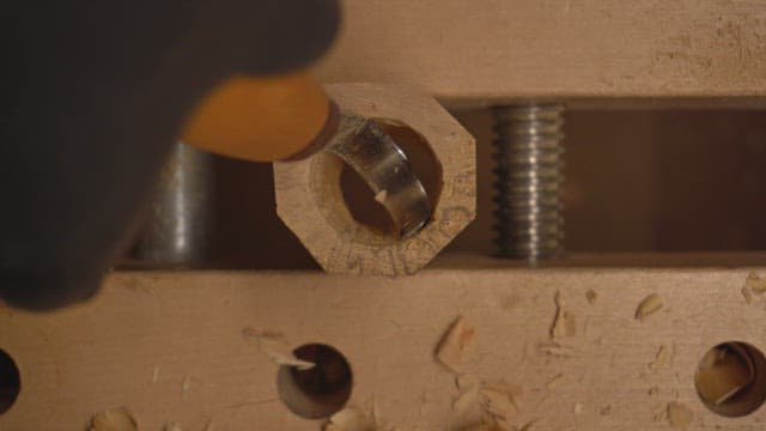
Q1. Give an estimate of the distance between point [91, 343] and the orange tool handle located at [262, 117]. A rough figure will do. Spell it out.
A1. Eleven centimetres.

Q2. Give an estimate of the distance between point [528, 37] and the wood shaving located at [277, 348]. A rough figure will do. Spell it out.
A2. Eleven centimetres.

Q3. Give an estimate of the distance between point [195, 202] and point [152, 359]. A rough figure will do. Spell it out.
A3. Seven centimetres.

Q4. Work out how far point [195, 202] is from the camera's viewpoint. A rough figure will do. Spell it out.
A4. Forty-two centimetres.

Q5. Of the two, the orange tool handle located at [262, 117] and the wood shaving located at [277, 348], which is closest to the camera?
A5. The orange tool handle.

Q6. depth of point [91, 343]
A rough figure will do. Spell it out.
A6. Thirty-seven centimetres.

Q7. In this picture, how far from the camera is point [152, 359]? A rough figure will do. Spell it out.
A7. Thirty-seven centimetres.

Q8. Estimate the camera's range to point [528, 37]. A rough figure will do. Spell it out.
A8. Thirty-seven centimetres.

